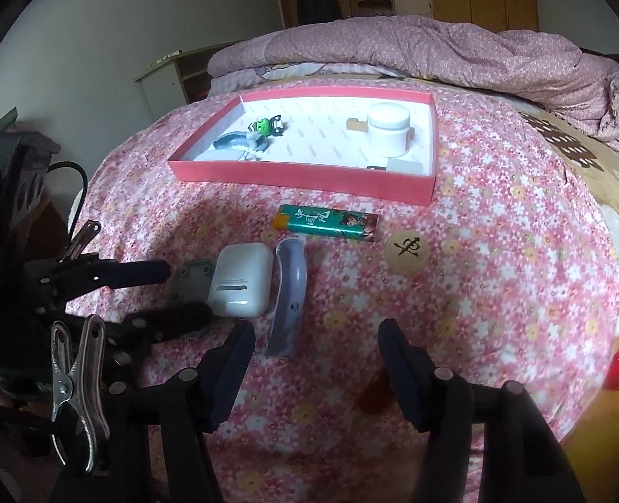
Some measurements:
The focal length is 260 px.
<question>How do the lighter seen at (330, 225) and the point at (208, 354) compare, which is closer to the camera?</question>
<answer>The point at (208, 354) is in front.</answer>
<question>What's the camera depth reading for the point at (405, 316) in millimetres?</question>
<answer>Its depth is about 148 millimeters.</answer>
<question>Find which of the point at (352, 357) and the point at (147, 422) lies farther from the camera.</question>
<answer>The point at (352, 357) is deeper.</answer>
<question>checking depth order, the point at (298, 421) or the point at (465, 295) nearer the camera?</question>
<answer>That's the point at (298, 421).</answer>
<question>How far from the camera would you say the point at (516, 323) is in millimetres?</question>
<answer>124 millimeters.</answer>
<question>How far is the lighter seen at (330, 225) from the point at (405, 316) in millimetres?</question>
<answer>approx 83 millimeters</answer>
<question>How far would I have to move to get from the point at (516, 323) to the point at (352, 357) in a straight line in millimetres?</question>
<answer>They're about 114 millimeters apart.</answer>
